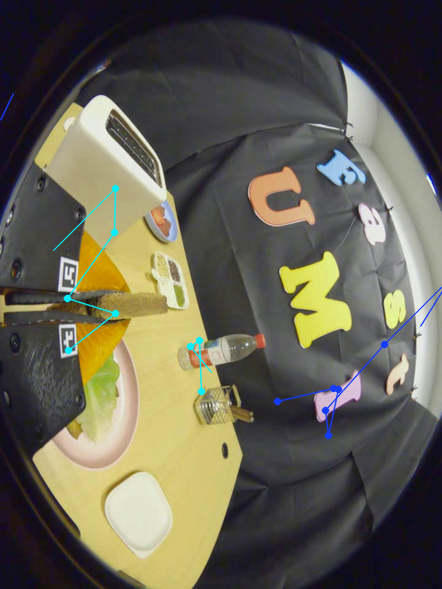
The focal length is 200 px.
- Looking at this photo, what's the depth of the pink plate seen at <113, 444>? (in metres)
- 0.160 m
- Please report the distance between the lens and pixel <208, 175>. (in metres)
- 0.833 m
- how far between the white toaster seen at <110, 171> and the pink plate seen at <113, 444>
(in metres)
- 0.324 m
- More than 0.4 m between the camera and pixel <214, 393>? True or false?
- True
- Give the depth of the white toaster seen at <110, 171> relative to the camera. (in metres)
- 0.139 m
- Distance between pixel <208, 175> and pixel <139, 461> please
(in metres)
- 1.057 m
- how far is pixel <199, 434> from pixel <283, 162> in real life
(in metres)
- 1.155 m
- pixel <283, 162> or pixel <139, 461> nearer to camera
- Pixel <139, 461>
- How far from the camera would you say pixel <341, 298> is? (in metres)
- 0.705 m
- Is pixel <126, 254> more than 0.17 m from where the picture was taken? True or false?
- True
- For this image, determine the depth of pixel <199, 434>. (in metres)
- 0.416 m
